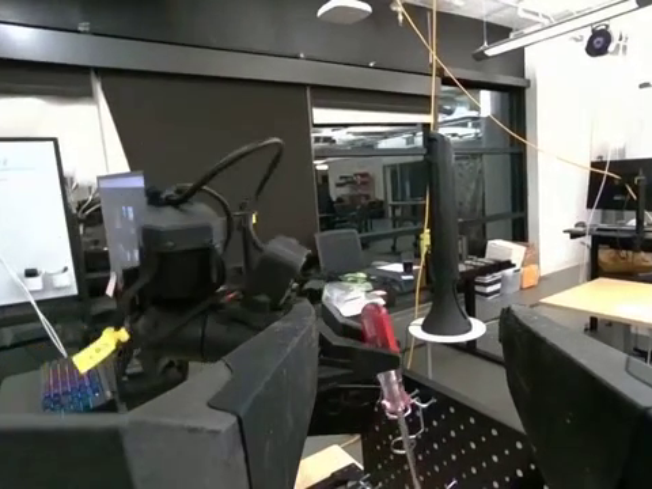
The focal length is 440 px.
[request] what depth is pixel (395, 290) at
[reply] 2.69 meters
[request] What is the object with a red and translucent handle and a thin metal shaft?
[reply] A screwdriver.
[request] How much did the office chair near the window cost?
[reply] The price of the chair cannot be determined from the photo.
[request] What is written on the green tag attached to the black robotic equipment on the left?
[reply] The tag is yellow, not green.
